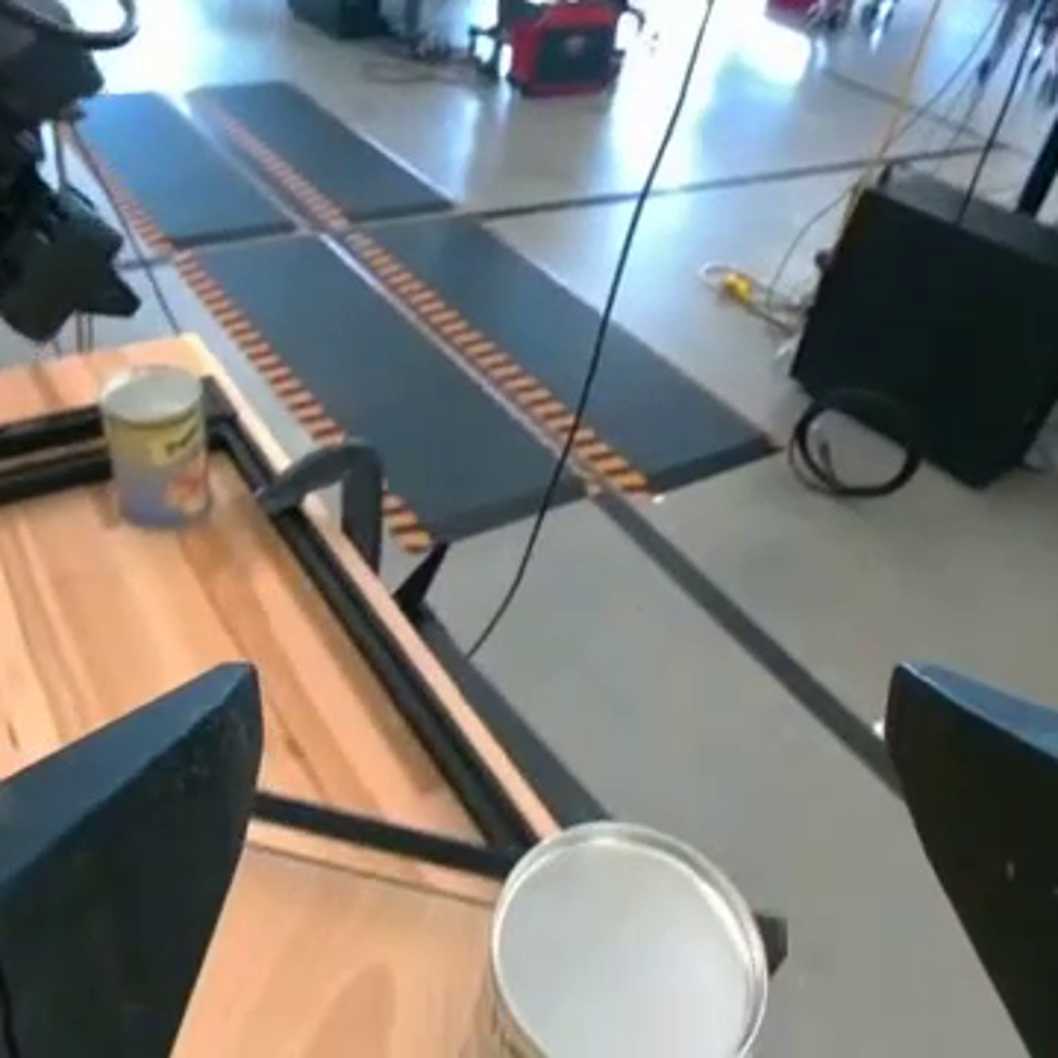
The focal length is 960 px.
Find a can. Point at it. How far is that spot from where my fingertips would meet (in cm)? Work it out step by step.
Where the fingertips would meet: pixel (591, 697), depth ≈ 10.9 cm
Can: pixel (627, 968), depth ≈ 23.0 cm
Ahead = object depth − fingertip depth = 23.0 − 10.9 = 12.1 cm
Right of the fingertips ≈ 2.1 cm
Down from the fingertips ≈ 8.6 cm
Total distance = √(ahead² + right² + down²) = √(12.1² + 2.1² + 8.6²) = 15.0 cm
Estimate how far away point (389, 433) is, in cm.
224.2
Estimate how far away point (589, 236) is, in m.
3.23
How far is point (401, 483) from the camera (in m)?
2.10
